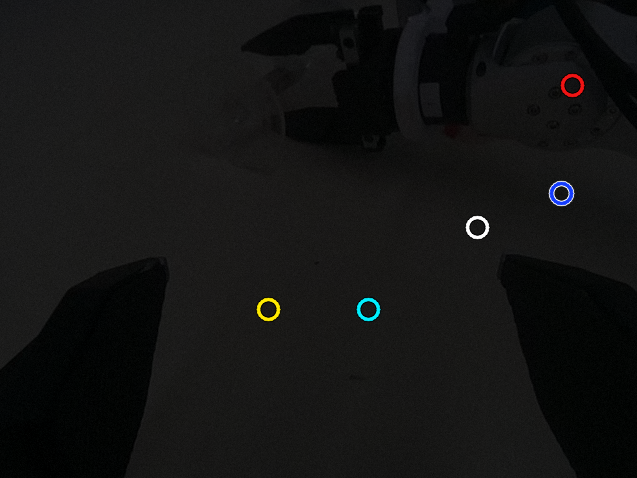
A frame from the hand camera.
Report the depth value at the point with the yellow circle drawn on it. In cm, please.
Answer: 21.9 centimetres
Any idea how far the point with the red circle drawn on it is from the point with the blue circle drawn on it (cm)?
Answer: 8.7 centimetres
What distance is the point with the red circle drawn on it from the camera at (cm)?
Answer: 22.3 centimetres
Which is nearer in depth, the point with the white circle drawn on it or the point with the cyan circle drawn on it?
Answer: The point with the cyan circle drawn on it
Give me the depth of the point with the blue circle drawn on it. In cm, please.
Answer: 29.4 centimetres
